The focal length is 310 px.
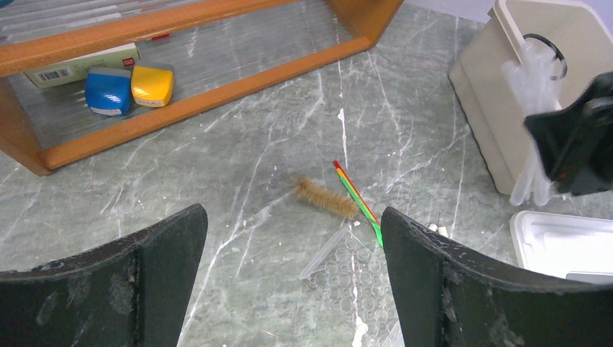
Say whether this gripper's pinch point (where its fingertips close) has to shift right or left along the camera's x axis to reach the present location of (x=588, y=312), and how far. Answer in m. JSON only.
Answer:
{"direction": "right", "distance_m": 0.047}

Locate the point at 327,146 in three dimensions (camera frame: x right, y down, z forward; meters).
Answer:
(0.031, -0.041, 0.441)

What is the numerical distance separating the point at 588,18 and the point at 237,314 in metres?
0.683

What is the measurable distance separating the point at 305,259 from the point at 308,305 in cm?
5.1

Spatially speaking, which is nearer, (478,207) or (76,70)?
(76,70)

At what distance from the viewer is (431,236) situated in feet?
0.343

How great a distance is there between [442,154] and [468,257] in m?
0.443

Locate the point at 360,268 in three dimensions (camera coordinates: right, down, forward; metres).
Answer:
(0.068, 0.116, 0.388)

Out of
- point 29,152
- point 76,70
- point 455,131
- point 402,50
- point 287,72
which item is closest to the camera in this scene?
point 29,152

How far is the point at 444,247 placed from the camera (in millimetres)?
94

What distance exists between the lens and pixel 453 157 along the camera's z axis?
0.495 metres

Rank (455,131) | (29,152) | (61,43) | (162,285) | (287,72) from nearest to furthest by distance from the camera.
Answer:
(162,285) → (61,43) → (29,152) → (287,72) → (455,131)

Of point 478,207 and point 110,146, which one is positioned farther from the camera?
point 478,207

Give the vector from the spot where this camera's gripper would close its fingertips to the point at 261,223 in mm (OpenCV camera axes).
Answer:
(-47, 41, 227)

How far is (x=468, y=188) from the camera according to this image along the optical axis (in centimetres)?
48.1

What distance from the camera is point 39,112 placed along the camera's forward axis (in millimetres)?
354

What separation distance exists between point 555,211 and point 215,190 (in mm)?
543

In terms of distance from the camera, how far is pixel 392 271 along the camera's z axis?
0.129 metres

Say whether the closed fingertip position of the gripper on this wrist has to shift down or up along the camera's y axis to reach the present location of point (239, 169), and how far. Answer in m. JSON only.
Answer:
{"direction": "up", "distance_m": 0.025}

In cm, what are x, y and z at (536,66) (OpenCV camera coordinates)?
(29.6, -14.0, 39.7)

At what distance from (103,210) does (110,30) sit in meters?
0.191

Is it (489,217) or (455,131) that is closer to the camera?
(489,217)

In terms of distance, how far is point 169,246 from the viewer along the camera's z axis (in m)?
0.108

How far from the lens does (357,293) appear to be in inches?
14.78

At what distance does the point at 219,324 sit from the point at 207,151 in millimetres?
200

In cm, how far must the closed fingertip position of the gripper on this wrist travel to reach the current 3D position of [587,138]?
21.8

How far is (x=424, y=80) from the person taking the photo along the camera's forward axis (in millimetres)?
543
